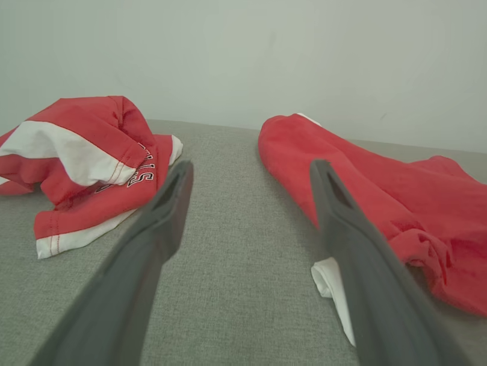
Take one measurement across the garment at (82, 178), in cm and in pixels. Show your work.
True size ≈ 12.9 cm
Opposite edges: (41, 111), (113, 227)
Size in the image = √((113 - 41)² + (227 - 111)²) = 137 px
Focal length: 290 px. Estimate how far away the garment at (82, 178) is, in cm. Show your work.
Depth = focal length × true size / size in the image = 290 × 12.9 / 137 = 27.3 cm
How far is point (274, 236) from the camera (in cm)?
27.4
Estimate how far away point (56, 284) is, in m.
0.222
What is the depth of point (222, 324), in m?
0.206
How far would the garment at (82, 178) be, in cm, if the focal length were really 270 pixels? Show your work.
Depth = focal length × true size / size in the image = 270 × 12.9 / 137 = 25.4 cm
